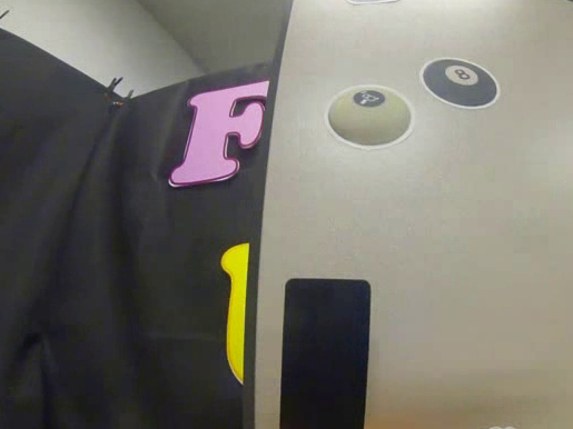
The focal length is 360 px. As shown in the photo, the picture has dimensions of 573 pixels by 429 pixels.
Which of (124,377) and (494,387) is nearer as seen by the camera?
(494,387)

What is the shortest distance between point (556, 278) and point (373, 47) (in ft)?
0.61

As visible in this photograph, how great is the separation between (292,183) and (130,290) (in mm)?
608

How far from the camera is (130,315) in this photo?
0.64 metres

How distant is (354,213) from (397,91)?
0.290ft

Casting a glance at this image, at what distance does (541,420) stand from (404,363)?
8.0 cm

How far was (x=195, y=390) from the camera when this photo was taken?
53.6cm

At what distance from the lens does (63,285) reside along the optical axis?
0.70m

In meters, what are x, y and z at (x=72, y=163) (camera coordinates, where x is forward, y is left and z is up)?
(0.860, 0.570, 0.190)

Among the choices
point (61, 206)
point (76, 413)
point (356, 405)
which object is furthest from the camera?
point (61, 206)

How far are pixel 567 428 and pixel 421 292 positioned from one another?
114mm

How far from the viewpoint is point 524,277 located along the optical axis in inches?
5.46

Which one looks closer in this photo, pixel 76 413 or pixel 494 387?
pixel 494 387

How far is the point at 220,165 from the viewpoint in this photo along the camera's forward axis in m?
0.78

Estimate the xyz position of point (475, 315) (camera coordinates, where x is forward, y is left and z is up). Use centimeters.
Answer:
(13.9, -8.3, -4.7)

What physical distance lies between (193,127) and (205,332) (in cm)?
56.8

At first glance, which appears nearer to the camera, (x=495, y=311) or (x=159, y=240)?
(x=495, y=311)

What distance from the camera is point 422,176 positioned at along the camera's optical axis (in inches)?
6.58

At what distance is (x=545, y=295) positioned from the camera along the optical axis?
133 mm

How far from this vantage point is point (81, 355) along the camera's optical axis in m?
0.61

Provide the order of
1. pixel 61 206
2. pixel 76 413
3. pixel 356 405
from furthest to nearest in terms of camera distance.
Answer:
pixel 61 206 → pixel 76 413 → pixel 356 405

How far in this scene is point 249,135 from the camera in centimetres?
80.6

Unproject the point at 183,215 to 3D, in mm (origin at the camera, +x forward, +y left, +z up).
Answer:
(734, 212, 6)
